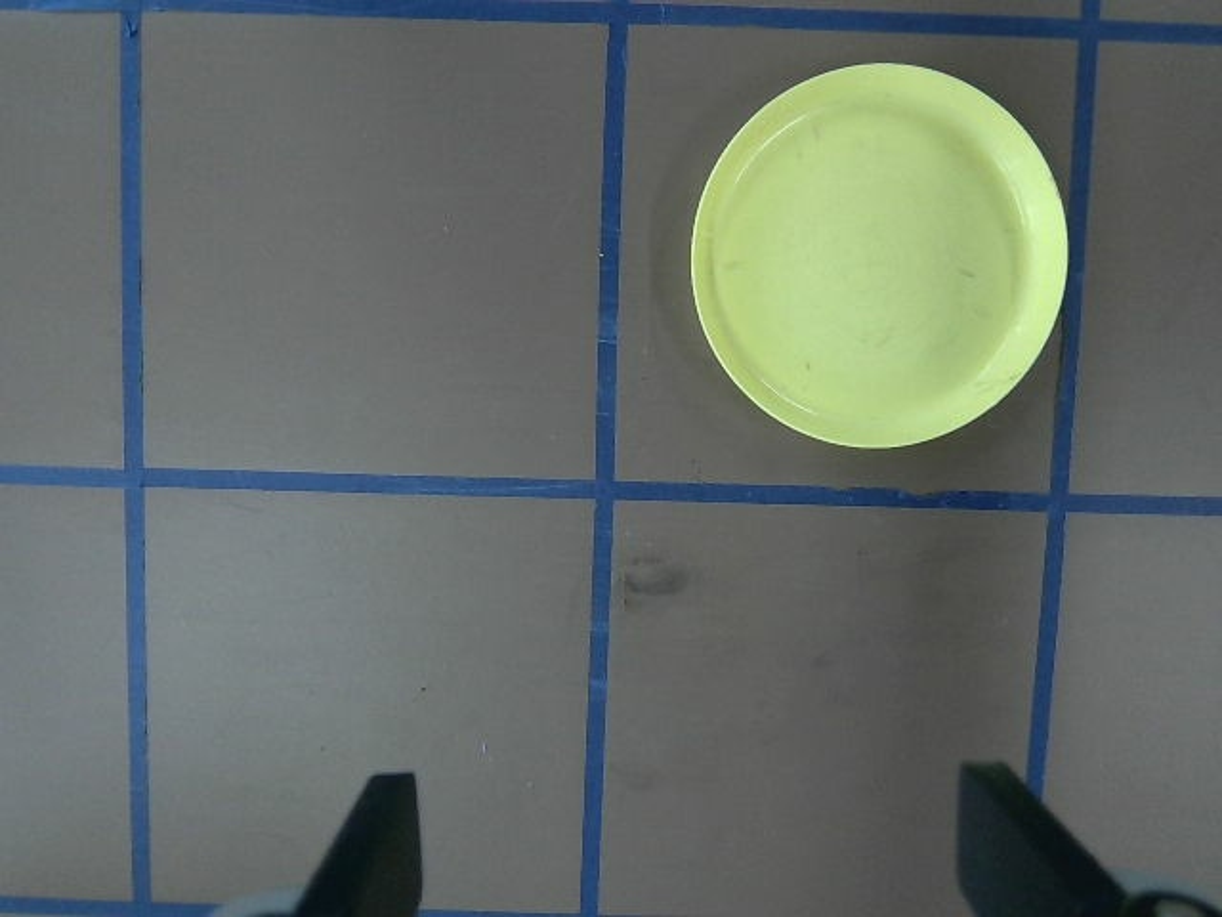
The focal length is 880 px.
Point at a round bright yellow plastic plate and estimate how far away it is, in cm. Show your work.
Location: (881, 234)
Edges: (744, 391), (1014, 120)
Apparent span = √((1014 − 744)² + (391 − 120)²) = 383 px
Physical span ≈ 18.3 cm
Distance from the camera = focal length × physical span / apparent span = 880 × 18.3 / 383 = 42.0 cm
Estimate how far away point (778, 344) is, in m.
0.446
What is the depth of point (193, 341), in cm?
45.0
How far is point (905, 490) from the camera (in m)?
0.459
